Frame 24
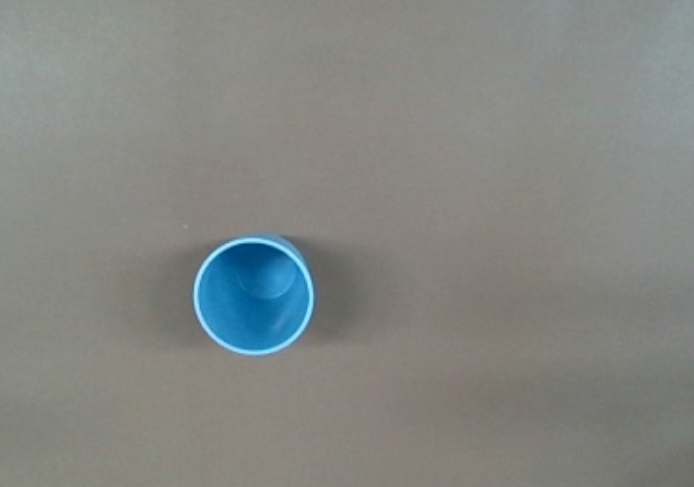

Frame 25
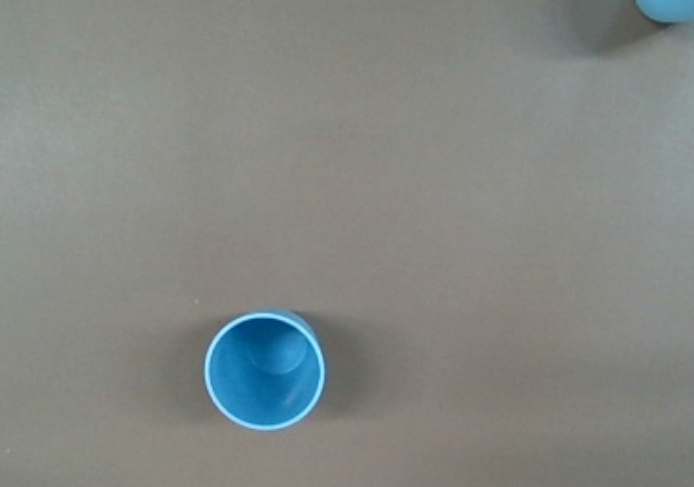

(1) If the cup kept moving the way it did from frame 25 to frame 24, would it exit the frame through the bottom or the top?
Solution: The top.
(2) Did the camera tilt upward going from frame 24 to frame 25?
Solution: Yes.
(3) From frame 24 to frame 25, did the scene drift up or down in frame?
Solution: Down.
